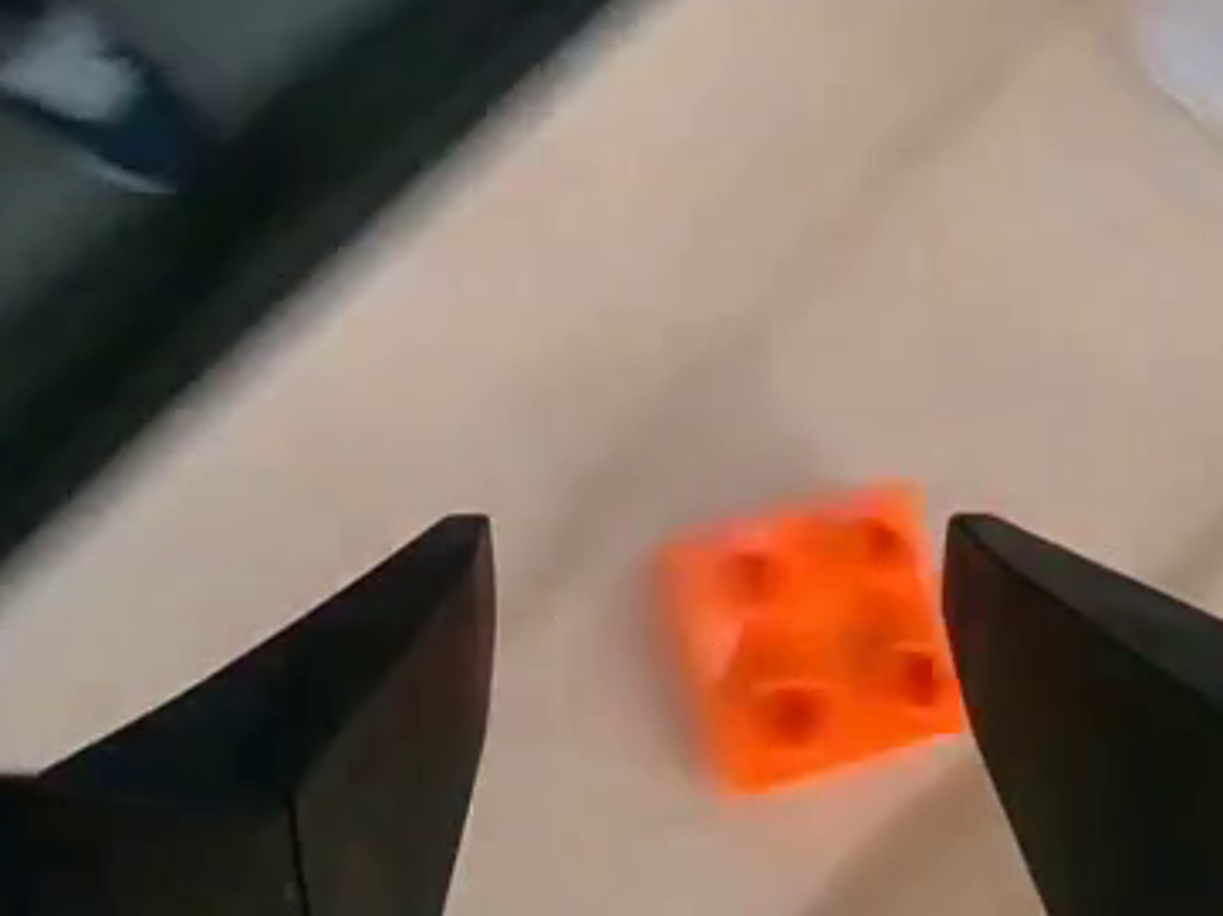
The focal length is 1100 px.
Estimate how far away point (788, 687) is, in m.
0.135
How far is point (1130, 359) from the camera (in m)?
0.175
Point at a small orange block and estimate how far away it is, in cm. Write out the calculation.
Location: (799, 606)
Edge pixels: (780, 514), (841, 764)
Size in the image = sqrt((841 - 780)**2 + (764 - 514)**2) = 257 px
Actual size ~ 3.2 cm
Depth = focal length * actual size / size in the image = 1100 * 3.2 / 257 = 13.7 cm
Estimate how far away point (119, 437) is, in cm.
14.9
